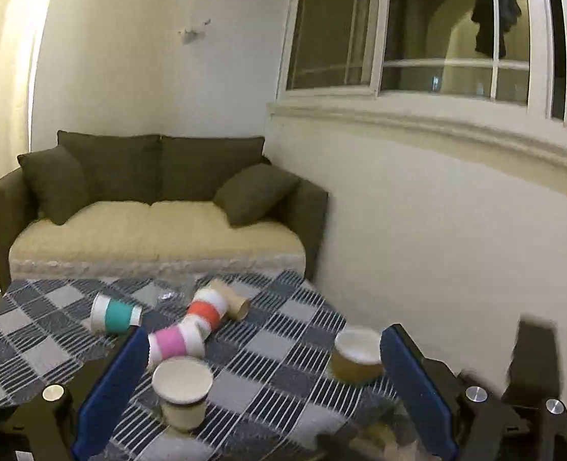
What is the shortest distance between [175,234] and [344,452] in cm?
108.2

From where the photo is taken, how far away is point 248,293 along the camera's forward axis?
754 mm

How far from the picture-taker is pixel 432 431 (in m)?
0.070

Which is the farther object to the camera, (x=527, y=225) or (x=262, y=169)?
(x=262, y=169)

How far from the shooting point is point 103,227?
104.8 centimetres

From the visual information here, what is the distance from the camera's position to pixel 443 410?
2.63 inches

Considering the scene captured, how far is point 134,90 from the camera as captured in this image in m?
1.407

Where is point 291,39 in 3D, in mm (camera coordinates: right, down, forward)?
(61, -1079, 1537)

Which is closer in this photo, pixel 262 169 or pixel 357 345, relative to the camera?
pixel 357 345

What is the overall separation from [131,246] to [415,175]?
3.156ft

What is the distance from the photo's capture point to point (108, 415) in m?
0.072

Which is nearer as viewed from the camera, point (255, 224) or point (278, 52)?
point (255, 224)

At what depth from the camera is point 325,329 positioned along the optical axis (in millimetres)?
655

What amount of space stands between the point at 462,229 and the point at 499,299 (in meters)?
0.207

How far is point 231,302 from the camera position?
0.619m

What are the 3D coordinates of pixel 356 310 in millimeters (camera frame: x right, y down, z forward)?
(278, 298, 1137)

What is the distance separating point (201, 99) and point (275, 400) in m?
1.561

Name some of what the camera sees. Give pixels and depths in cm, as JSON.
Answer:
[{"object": "teal-banded cup", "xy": [116, 314], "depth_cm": 49.3}, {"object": "orange-banded cup", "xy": [207, 308], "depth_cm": 56.6}, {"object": "dark sofa", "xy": [159, 204], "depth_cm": 141.0}, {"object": "checked cloth", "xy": [265, 392], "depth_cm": 45.6}, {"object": "pink-banded cup", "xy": [177, 342], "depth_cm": 46.2}, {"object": "plain brown cup", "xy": [230, 298], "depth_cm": 62.3}]
